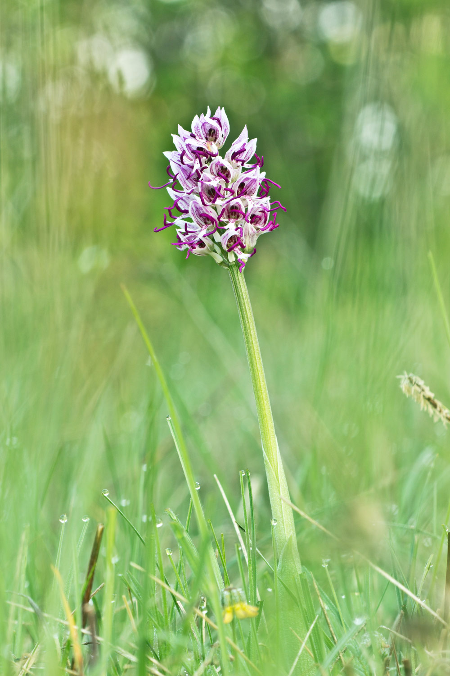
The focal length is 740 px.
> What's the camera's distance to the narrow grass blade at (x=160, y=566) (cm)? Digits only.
23.9
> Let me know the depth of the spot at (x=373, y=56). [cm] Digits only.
32.0
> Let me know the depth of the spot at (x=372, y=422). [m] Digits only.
0.318
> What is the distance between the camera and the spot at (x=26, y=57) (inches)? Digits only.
11.4
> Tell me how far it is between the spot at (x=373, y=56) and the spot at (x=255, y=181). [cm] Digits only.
10.6
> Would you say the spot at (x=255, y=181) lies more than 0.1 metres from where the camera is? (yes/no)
Yes.
